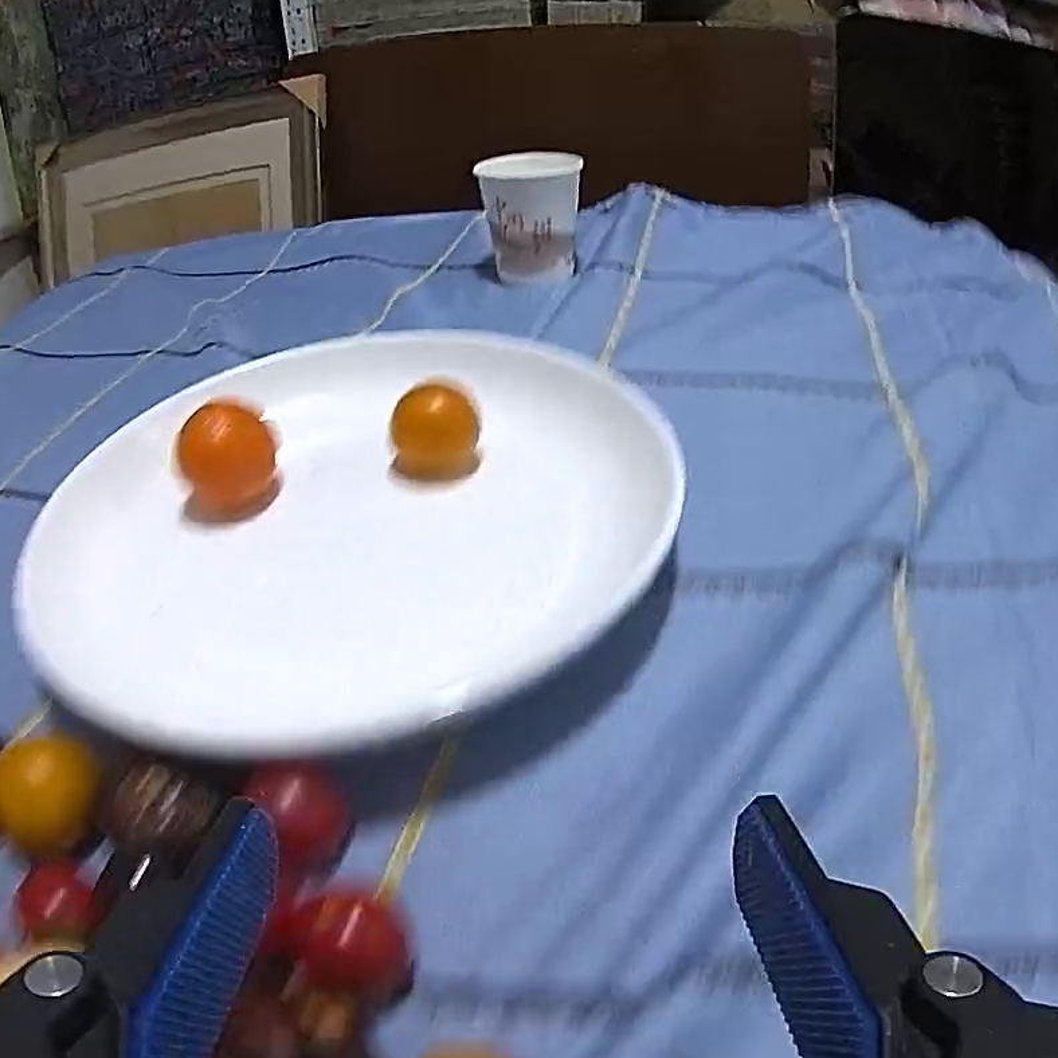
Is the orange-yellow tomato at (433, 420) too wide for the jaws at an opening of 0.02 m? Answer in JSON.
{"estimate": true}
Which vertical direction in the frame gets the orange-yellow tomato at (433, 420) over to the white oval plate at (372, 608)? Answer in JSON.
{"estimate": "down"}
